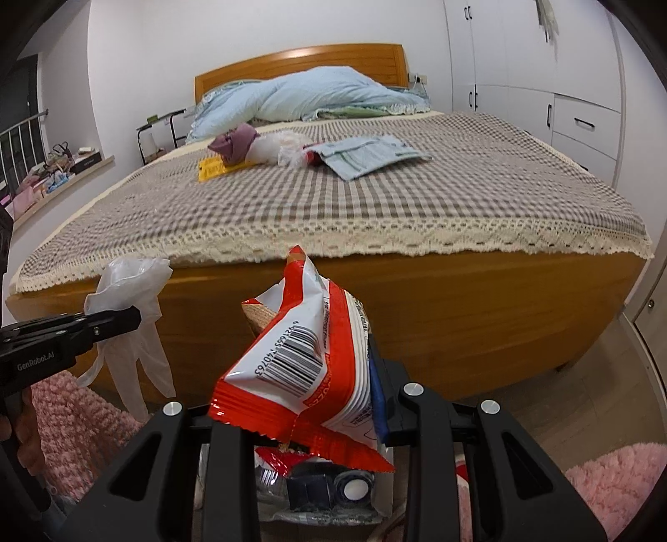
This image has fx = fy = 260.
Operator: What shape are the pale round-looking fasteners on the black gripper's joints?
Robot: They are circular.
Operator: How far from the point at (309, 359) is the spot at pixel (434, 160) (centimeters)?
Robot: 37.7
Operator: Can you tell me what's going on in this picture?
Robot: A gripper holds up a crumpled packet in a bedroom, in front of a wooden bed with a checked cover, while a second gripper on the left holds a piece of thin white plastic.
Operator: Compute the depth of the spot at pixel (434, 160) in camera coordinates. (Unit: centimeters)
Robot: 34.7
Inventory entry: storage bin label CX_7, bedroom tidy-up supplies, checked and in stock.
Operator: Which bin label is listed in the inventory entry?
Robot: The bin label listed is CX_7.
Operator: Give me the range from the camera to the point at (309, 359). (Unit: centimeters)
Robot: 7.9
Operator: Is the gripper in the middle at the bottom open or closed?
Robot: Closed on a packet
